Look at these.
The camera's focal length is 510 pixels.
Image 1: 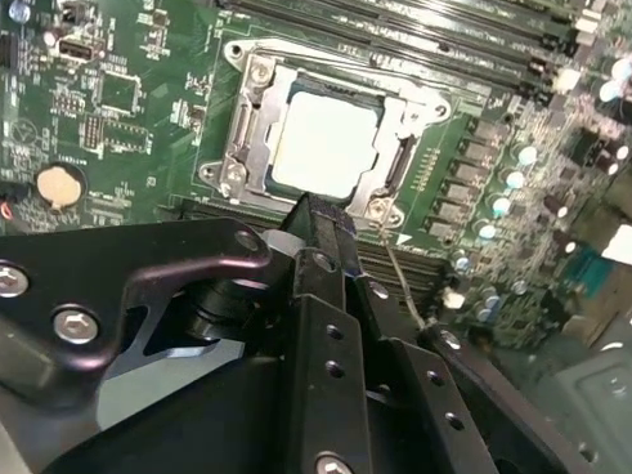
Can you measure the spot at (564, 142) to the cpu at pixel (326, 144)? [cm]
~11.5 centimetres
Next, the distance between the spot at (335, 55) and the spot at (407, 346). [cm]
~15.4 centimetres
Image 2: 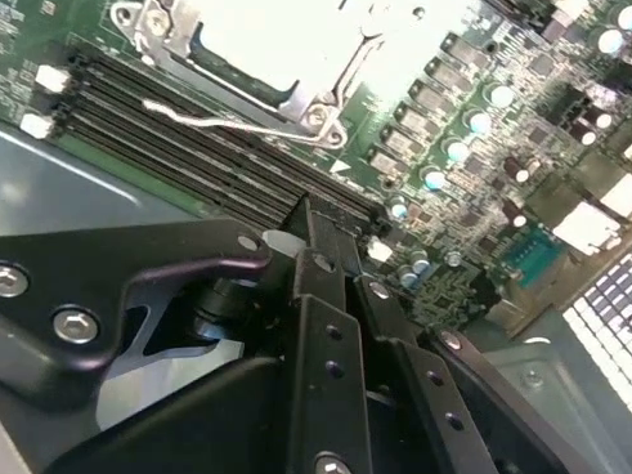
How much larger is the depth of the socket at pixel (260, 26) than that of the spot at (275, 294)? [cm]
~7.2 centimetres
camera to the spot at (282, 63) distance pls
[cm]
~19.6 centimetres
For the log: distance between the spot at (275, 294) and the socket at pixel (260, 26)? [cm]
~11.6 centimetres
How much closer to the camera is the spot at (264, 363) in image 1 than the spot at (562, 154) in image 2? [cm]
14.1 centimetres
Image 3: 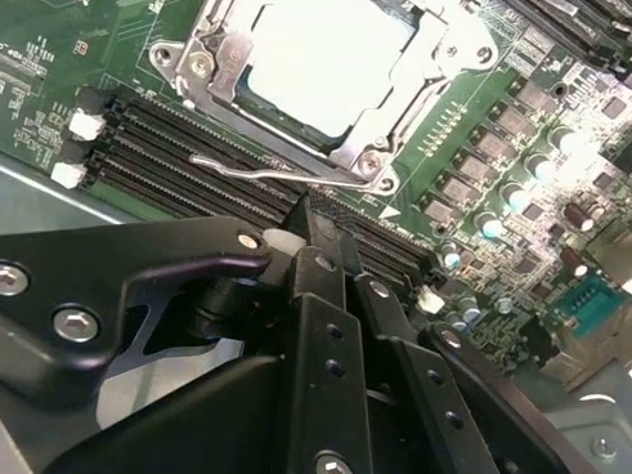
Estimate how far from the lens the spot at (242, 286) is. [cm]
~11.0 centimetres
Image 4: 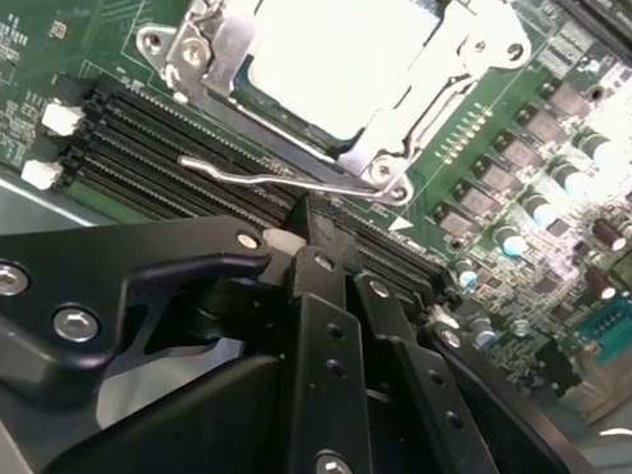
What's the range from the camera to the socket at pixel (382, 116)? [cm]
~16.3 centimetres
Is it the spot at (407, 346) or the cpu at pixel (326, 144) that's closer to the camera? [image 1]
The spot at (407, 346)
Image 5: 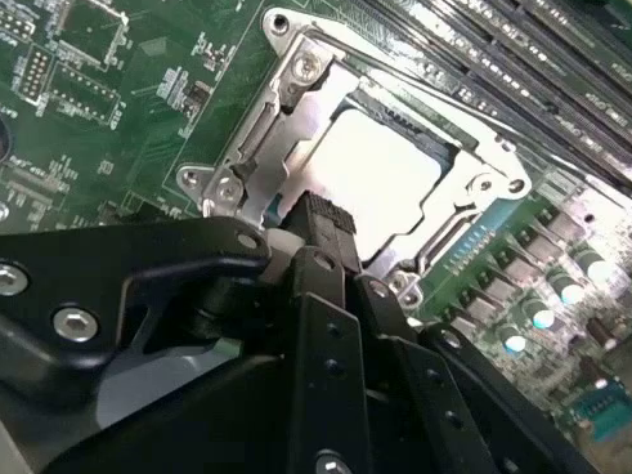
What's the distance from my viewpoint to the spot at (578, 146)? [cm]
~17.0 centimetres
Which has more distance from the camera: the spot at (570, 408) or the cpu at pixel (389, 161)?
The spot at (570, 408)
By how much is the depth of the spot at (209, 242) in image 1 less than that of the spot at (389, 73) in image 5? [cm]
4.9 centimetres
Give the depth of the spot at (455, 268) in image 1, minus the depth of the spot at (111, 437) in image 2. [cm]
20.9 centimetres
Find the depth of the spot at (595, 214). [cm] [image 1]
~26.0 centimetres
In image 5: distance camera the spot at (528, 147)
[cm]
~17.3 centimetres
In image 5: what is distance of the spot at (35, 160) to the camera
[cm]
~16.4 centimetres
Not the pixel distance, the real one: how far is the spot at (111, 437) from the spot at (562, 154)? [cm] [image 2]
~22.3 centimetres
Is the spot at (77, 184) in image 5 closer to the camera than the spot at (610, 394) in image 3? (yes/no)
Yes
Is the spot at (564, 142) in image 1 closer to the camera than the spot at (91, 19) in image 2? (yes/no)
No
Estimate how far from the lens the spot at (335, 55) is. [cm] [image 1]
~22.1 centimetres
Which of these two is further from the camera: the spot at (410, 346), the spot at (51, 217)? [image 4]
The spot at (51, 217)
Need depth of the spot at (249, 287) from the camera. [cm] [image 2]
~11.1 centimetres
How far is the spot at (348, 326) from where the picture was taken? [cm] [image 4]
~9.9 centimetres
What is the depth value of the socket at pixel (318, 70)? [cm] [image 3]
~17.3 centimetres
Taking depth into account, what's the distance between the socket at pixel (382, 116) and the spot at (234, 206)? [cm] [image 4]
~6.0 centimetres
